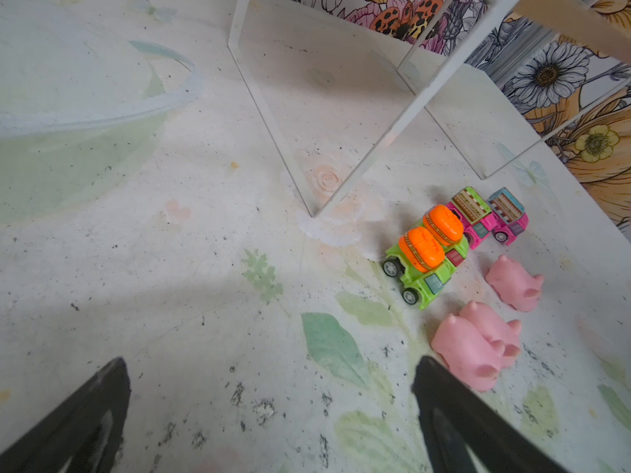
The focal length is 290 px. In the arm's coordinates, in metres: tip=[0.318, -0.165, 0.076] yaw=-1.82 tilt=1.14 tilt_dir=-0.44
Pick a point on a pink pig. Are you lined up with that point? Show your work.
Pink pig: pixel (517, 287)
Where the gripper would land if it went straight down: (224, 400)
Error right in the image ≈ 0.248 m
Error up in the image ≈ 0.082 m
Image right, in the arm's axes = (cos(yaw), sin(yaw)) = (cos(-1.82), sin(-1.82)) = (-0.247, -0.969)
Image up, in the arm's axes = (-sin(yaw), cos(yaw)) = (0.969, -0.247)
Move = error right * image right + error up * image up = 0.248 * (-0.247, -0.969) + 0.082 * (0.969, -0.247) = (0.018, -0.261) m
New position = tip + move = (0.318, -0.165) + (0.018, -0.261) = (0.336, -0.426) m
Length of the move = sqrt(0.018^2 + (-0.261)^2) = 0.262 m
Lined up (within 0.02 m)? 0.262 >= 0.02, so no
